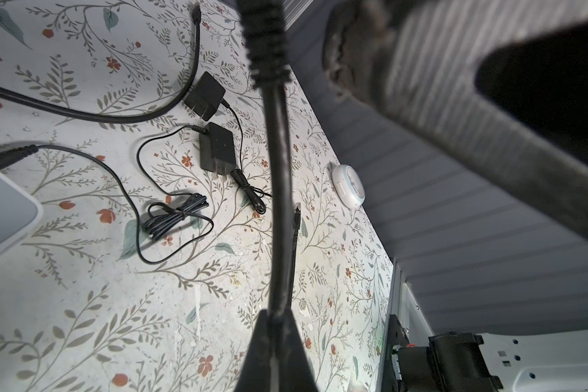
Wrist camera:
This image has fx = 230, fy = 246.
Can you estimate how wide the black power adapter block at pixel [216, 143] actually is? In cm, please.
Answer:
roughly 4.0 centimetres
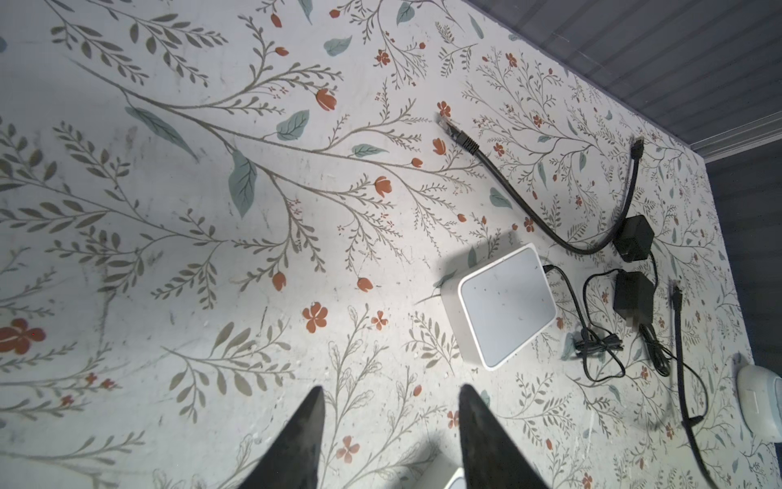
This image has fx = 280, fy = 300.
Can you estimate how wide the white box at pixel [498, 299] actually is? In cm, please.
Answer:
roughly 7.2 centimetres
